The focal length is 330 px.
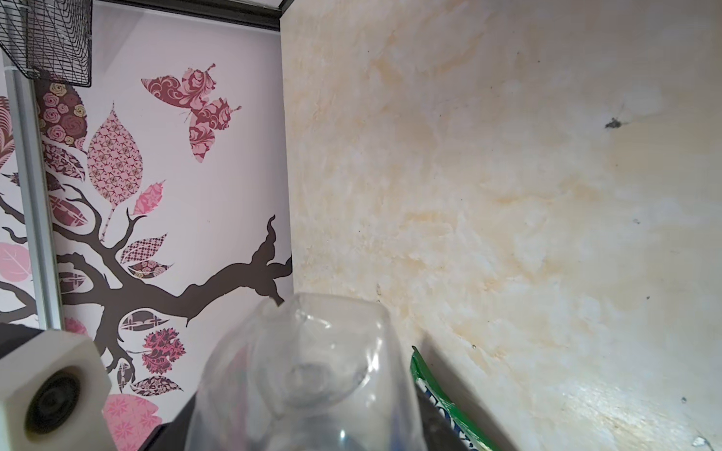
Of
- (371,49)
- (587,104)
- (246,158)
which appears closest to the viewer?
(587,104)

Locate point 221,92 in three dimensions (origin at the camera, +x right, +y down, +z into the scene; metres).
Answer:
(-0.294, -0.262, 0.637)

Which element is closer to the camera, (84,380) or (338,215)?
(84,380)

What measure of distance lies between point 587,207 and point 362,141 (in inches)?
10.56

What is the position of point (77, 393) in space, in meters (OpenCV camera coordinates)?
(-0.103, 0.058, 0.105)

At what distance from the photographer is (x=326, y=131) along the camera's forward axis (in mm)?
527

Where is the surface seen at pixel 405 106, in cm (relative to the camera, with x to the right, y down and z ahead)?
(4.7, -12.8, 38.2)

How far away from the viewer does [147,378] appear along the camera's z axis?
0.597 m

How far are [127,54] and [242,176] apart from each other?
0.978ft

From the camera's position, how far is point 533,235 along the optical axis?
0.286 metres

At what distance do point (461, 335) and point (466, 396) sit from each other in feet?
0.193

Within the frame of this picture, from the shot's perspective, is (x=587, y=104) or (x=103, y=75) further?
(x=103, y=75)

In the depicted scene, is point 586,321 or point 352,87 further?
point 352,87

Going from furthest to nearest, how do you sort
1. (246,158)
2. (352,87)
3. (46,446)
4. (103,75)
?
(246,158)
(103,75)
(352,87)
(46,446)

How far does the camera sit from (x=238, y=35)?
2.119 feet

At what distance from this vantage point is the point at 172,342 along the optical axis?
0.619m

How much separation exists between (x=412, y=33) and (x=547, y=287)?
0.269 metres

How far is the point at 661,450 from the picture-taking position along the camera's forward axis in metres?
0.242

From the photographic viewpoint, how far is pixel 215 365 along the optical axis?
9.1cm

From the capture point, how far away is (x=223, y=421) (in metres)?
0.076

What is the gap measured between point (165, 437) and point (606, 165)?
281 mm

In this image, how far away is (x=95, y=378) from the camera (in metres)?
0.110

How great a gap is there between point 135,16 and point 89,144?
0.240 metres
